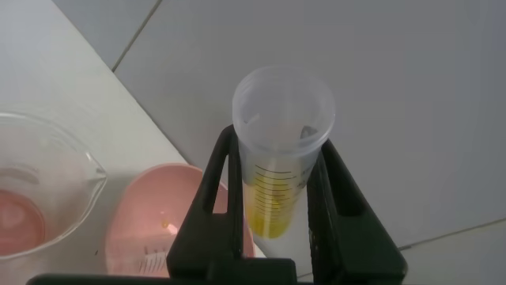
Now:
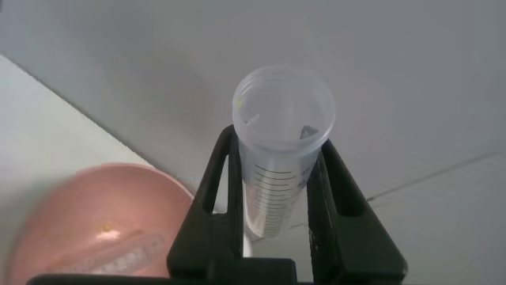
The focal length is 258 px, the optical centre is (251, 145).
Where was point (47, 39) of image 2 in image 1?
[153, 71]
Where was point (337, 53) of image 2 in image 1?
[379, 98]
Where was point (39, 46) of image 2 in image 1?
[145, 76]
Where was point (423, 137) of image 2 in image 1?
[458, 181]
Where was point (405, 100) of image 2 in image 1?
[439, 144]
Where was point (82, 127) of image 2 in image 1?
[157, 140]
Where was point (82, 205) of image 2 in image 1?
[154, 195]
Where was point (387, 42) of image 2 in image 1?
[422, 92]
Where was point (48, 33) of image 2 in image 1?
[155, 67]
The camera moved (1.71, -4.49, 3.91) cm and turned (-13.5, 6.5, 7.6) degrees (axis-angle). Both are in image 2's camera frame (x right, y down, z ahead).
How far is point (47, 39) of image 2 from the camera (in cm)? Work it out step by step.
Match in image 1: (153, 71)
Lens distortion: small
Without the rotation = (153, 71) rotated by (13.5, -6.5, -7.6) degrees = (91, 11)
Parallax in x = 91 - 47 = 44 px
Pixels from centre = 91 - 251 = -160 px
Depth = (focal length * move right - pixels from centre * move ahead) / parallax = (258 * 1.71 - (-160) * 3.91) / 44 = (441.18 - (-625.6)) / 44 = 1066.78 / 44 = 24.2 cm
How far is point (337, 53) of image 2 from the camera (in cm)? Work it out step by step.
Match in image 1: (379, 98)
Lens distortion: small
Without the rotation = (379, 98) rotated by (13.5, -6.5, -7.6) degrees = (341, 20)
Parallax in y = 20 - 53 = -33 px
Pixels from centre = 20 - 145 = -125 px
Depth = (focal length * move down - pixels from centre * move ahead) / parallax = (258 * (-4.49) - (-125) * 3.91) / (-33) = (-1158.42 - (-488.75)) / (-33) = -669.67 / (-33) = 20.3 cm
